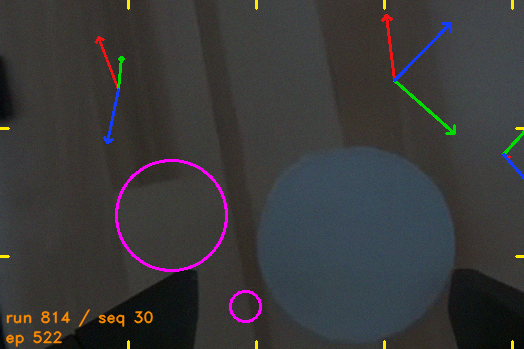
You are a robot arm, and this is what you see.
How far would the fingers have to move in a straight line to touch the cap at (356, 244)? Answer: 0.6 inches
